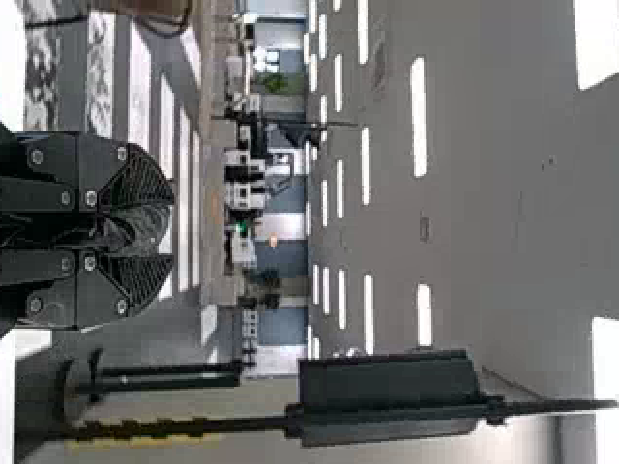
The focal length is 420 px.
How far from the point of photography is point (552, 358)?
2464mm

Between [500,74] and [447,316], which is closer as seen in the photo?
[500,74]

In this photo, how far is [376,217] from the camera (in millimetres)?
6196

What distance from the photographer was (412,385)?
5.377 ft

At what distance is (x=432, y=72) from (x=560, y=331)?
2.793 meters

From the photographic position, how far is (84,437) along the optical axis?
1459mm

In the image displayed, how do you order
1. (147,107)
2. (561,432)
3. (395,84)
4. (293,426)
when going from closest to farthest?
(293,426)
(561,432)
(147,107)
(395,84)

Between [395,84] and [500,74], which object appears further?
[395,84]

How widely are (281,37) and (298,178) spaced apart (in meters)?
3.981

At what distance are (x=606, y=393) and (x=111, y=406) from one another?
2603 mm

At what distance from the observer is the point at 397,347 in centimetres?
532.1

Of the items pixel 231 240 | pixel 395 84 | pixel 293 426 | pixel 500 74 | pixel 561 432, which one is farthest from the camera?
pixel 231 240

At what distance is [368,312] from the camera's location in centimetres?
662.1

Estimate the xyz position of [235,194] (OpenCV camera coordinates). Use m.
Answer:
(-1.696, -0.861, 9.504)

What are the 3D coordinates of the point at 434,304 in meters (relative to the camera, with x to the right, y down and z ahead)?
(1.238, 0.721, 4.176)

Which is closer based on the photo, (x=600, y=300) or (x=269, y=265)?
(x=600, y=300)

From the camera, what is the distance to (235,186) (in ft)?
31.102

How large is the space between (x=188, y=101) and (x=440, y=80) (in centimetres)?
329.8

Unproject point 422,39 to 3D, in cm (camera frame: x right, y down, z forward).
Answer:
(118.4, -202.3, 437.2)

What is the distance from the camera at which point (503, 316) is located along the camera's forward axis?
2969 mm

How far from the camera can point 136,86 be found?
3.401m

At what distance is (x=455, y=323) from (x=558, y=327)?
4.362 ft

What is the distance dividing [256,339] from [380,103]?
8.845 meters
